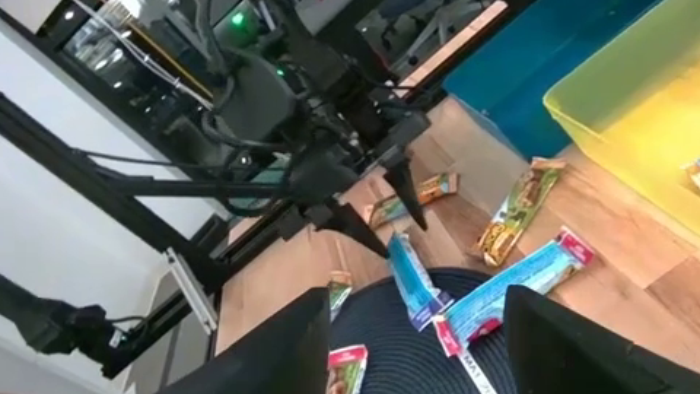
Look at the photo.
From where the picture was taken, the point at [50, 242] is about 10 feet away.
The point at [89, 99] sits 12 feet from the camera.
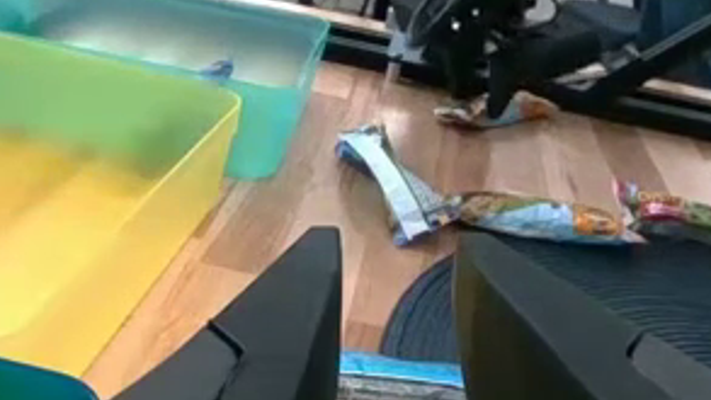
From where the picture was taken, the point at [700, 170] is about 2 feet away.
